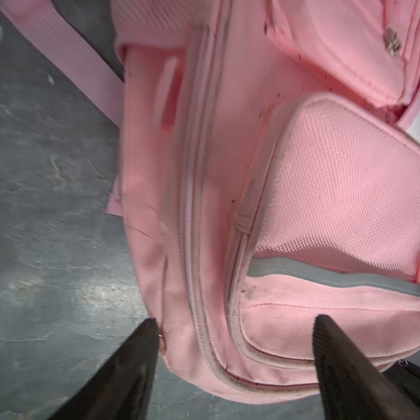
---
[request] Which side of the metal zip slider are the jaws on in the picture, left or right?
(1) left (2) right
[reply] 1
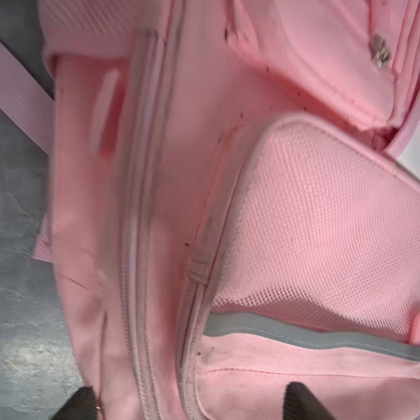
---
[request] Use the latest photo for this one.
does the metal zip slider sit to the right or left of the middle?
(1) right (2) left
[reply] 1
